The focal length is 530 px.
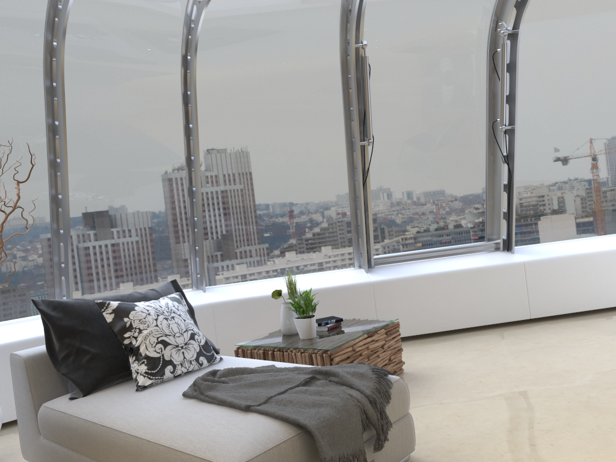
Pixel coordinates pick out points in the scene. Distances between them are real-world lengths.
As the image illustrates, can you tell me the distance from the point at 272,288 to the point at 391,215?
1466mm

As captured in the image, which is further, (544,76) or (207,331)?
(544,76)

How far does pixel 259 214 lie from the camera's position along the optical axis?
5.39 metres

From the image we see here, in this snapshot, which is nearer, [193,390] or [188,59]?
[193,390]

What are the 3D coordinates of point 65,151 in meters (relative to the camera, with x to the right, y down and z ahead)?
(-1.89, -0.62, 4.17)

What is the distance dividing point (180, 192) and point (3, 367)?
2.10 metres

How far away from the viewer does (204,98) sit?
5016 millimetres

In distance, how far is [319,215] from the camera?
5.47m

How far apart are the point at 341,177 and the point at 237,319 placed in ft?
5.70

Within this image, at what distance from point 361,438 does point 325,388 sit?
0.31 m

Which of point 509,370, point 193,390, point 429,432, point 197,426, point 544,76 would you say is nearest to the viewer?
point 197,426

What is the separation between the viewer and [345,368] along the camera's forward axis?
8.80ft

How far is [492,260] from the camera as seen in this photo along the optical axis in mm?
5385

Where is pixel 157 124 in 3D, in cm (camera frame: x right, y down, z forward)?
(-138, -98, 487)

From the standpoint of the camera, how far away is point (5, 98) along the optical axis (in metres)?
4.09

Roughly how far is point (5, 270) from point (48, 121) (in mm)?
1268

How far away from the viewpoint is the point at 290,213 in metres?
5.42

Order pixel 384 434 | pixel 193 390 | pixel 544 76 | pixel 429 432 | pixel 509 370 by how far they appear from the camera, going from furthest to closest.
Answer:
1. pixel 544 76
2. pixel 509 370
3. pixel 429 432
4. pixel 193 390
5. pixel 384 434

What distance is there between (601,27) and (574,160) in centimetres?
131

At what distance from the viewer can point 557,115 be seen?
548 cm

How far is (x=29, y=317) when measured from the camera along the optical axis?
4561 millimetres

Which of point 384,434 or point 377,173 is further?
point 377,173

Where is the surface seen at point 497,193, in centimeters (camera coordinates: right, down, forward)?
(195, -39, 547)
